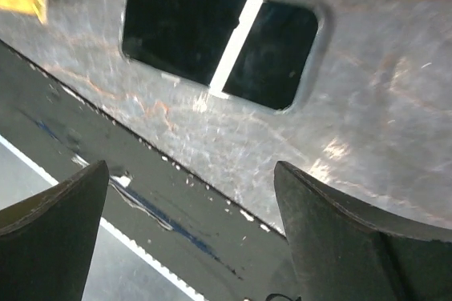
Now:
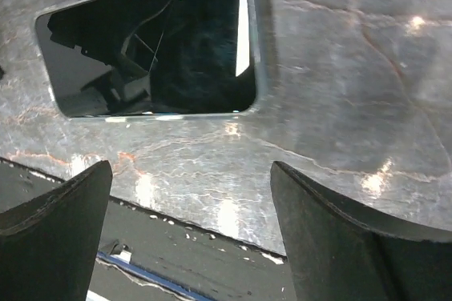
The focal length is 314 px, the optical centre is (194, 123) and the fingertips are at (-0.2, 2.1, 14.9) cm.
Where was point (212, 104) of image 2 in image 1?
[255, 96]
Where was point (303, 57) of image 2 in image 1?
[331, 90]
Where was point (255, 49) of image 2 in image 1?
[304, 73]
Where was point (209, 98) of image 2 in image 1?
[255, 91]
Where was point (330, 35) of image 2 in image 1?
[354, 84]
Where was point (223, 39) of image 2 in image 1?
[284, 58]
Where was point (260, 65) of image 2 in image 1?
[302, 84]
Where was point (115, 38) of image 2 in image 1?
[200, 20]
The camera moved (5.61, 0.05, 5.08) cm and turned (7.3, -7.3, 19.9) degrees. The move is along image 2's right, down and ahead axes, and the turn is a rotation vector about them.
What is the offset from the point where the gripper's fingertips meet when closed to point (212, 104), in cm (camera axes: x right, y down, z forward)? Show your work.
Match in image 1: (255, 96)
Lens distortion: small
Without the rotation = (255, 96) rotated by (-7.3, 7.3, -19.9) degrees = (290, 108)
Disparity in x = 290 - 212 = 78 px
Pixels from centre = 290 - 194 = 96 px
Depth = (focal length · move right - pixels from centre · move ahead) / disparity = (314 · 5.61 - 96 · 5.08) / 78 = (1761.54 - 487.68) / 78 = 1273.86 / 78 = 16.3 cm
Right of the camera = (x - centre x) · depth / focal length = (212 - 194) · 16.3 / 314 = 0.9 cm
Down from the camera = (y - centre y) · depth / focal length = (104 - 123) · 16.3 / 314 = -1.0 cm
Offset = (right, down, depth) - fingertips = (0.9, -1.0, 16.3) - (-0.2, 2.1, 14.9) = (1.1, -3.1, 1.4) cm
Would the fingertips close on that exact spot? no
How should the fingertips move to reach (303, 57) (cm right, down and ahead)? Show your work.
Match in image 1: (331, 90)
Lens distortion: small
Without the rotation = (331, 90) rotated by (-7.3, 7.3, -19.9) degrees = (364, 75)
Disparity in x = 364 - 303 = 61 px
Pixels from centre = 364 - 194 = 170 px
Depth = (focal length · move right - pixels from centre · move ahead) / disparity = (314 · 5.61 - 170 · 5.08) / 61 = (1761.54 - 863.6) / 61 = 897.94 / 61 = 14.7 cm
Right of the camera = (x - centre x) · depth / focal length = (303 - 194) · 14.7 / 314 = 5.1 cm
Down from the camera = (y - centre y) · depth / focal length = (57 - 123) · 14.7 / 314 = -3.1 cm
Offset = (right, down, depth) - fingertips = (5.1, -3.1, 14.7) - (-0.2, 2.1, 14.9) = (5.3, -5.2, -0.2) cm
Would the fingertips close on that exact spot? no
